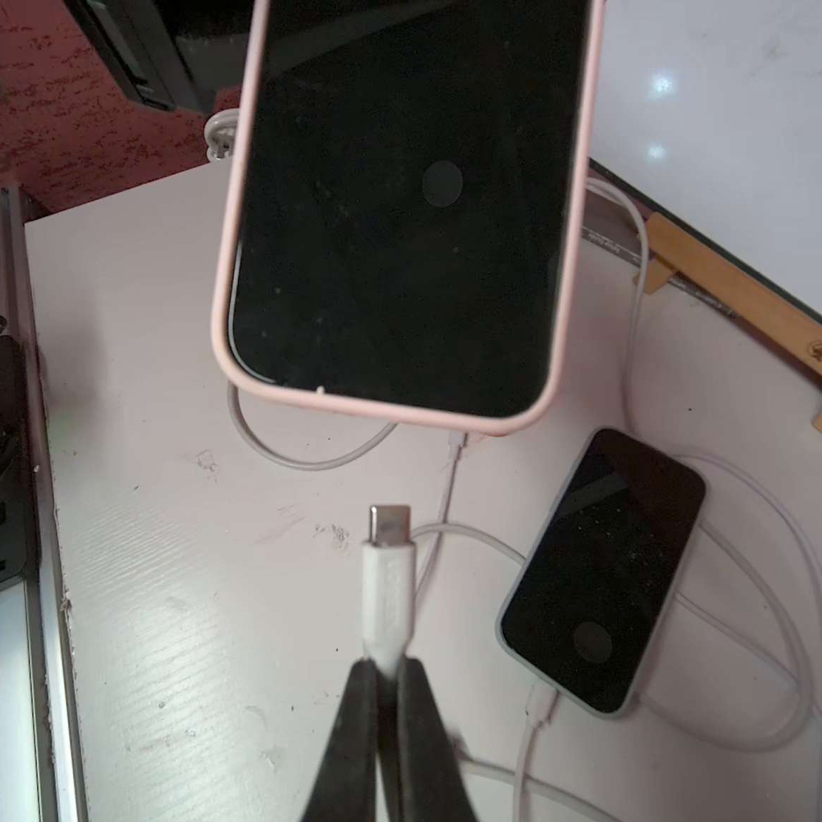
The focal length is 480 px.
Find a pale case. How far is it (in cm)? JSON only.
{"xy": [604, 575], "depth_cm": 28.0}
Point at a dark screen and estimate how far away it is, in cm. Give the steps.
Location: (394, 220)
Endpoints: (231, 174), (580, 222)
Size in the image = √((580 − 231)² + (222 − 174)²) = 352 px
Real size ≈ 7.0 cm
Depth = focal length × real size / size in the image = 480 × 7.0 / 352 = 9.5 cm
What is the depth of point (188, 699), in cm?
27.1
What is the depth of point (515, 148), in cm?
9.5
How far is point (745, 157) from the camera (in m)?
0.322
